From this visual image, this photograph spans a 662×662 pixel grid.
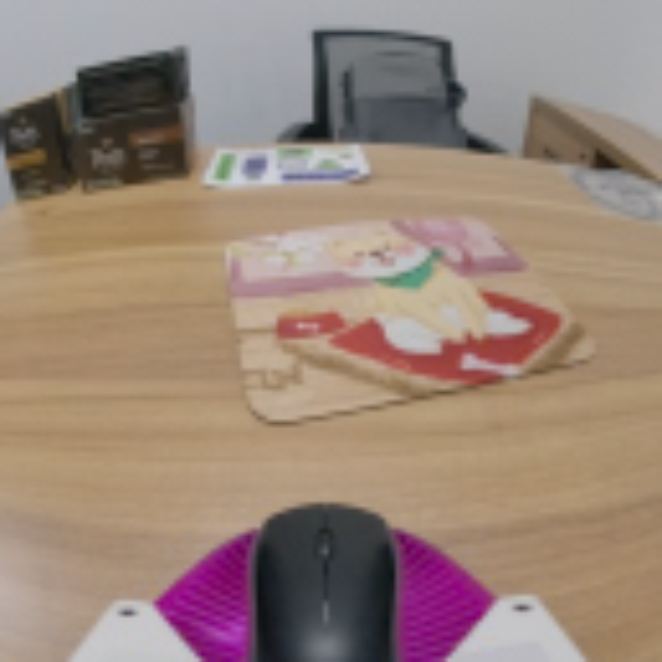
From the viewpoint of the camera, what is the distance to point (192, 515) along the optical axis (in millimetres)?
205

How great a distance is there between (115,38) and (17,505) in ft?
5.851

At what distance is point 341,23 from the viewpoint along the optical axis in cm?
135.5

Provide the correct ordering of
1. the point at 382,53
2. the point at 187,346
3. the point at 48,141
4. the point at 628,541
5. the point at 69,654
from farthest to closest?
the point at 382,53, the point at 48,141, the point at 187,346, the point at 628,541, the point at 69,654

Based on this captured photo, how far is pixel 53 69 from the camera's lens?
1320 millimetres

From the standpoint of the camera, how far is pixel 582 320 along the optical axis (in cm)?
33.1

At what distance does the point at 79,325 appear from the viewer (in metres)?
0.312

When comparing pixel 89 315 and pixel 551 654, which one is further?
pixel 89 315

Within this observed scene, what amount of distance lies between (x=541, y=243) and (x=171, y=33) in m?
1.596

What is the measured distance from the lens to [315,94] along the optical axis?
1.165 meters

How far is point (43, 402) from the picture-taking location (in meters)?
0.255

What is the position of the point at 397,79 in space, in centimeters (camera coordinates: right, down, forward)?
(18.2, -70.3, 110.0)

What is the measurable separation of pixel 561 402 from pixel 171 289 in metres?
0.300

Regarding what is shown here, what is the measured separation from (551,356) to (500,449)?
0.096 m

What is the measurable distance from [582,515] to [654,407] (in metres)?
0.121

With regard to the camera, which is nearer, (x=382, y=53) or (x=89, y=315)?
(x=89, y=315)

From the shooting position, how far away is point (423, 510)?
0.212m

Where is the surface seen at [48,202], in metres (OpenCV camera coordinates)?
(-0.376, -0.180, 0.497)

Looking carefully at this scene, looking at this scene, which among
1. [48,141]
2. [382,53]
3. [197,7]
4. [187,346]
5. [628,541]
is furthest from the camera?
[197,7]

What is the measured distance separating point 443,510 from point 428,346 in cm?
11.9

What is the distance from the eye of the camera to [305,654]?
0.314 feet

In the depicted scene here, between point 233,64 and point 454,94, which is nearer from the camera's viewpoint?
point 454,94

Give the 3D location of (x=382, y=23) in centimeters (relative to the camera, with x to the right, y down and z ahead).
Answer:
(18.3, -113.9, 135.4)
